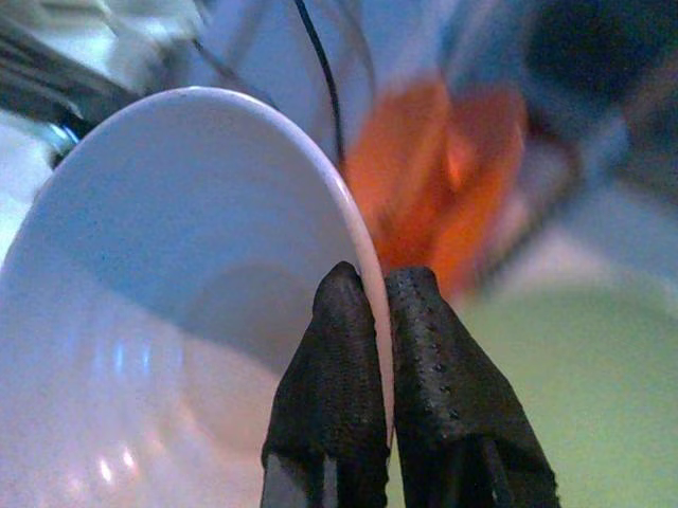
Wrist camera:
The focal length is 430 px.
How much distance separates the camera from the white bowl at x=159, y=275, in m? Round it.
approx. 0.16 metres

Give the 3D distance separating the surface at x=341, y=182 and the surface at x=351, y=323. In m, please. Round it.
approx. 0.03 metres

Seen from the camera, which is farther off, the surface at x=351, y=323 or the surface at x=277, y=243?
the surface at x=277, y=243

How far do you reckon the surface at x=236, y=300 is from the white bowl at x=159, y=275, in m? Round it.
approx. 0.03 metres

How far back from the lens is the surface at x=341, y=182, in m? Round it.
approx. 0.08 metres

